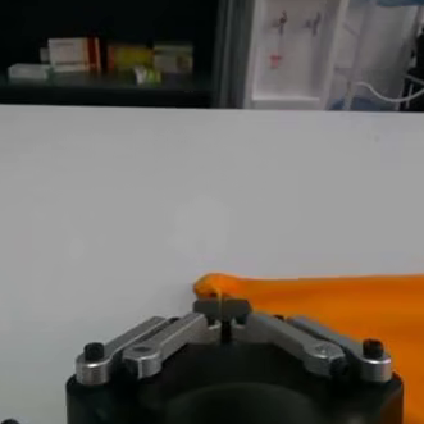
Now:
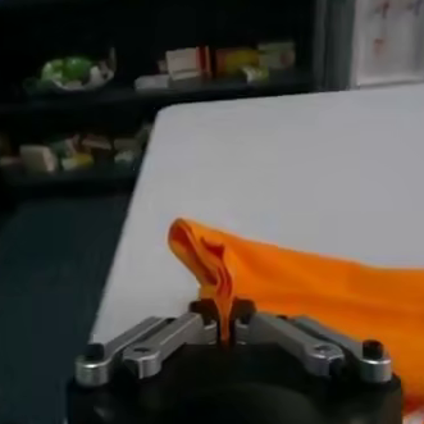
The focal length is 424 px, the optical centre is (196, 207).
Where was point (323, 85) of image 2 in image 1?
[222, 97]
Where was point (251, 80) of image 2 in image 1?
[142, 82]
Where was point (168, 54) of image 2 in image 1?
[51, 42]
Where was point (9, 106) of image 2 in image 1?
out of view
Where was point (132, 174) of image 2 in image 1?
hidden
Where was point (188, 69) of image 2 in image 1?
[74, 62]
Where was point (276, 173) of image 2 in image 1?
[3, 229]
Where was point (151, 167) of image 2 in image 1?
out of view
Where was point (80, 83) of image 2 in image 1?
out of view
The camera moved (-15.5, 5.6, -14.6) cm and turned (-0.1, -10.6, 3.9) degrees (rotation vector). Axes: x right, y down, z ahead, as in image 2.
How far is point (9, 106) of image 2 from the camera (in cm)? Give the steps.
Same point in image 1: out of view, so can't triangulate
Depth ≈ 163.7 cm
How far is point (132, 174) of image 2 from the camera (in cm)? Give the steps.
Same point in image 1: hidden, so can't triangulate
Depth ≈ 184.3 cm
